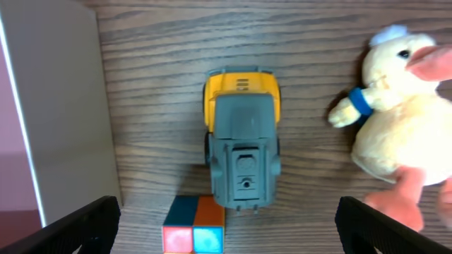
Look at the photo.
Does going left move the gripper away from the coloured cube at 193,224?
no
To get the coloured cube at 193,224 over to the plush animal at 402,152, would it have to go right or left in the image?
right
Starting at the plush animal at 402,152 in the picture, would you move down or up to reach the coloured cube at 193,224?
down
